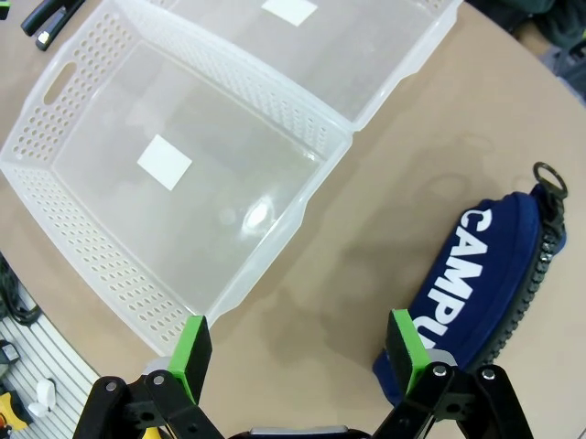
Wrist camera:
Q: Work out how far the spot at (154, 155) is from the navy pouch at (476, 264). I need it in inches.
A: That's roughly 12.0 inches.
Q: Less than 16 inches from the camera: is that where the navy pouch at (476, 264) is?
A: Yep.
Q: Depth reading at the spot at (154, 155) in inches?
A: Looks like 11.8 inches.
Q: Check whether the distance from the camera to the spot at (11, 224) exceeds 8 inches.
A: Yep.
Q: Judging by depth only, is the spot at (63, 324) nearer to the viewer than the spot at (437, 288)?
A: Nope.
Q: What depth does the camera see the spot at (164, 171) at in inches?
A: It's 11.7 inches away.
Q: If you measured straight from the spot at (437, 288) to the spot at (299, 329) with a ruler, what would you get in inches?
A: Roughly 4.9 inches.
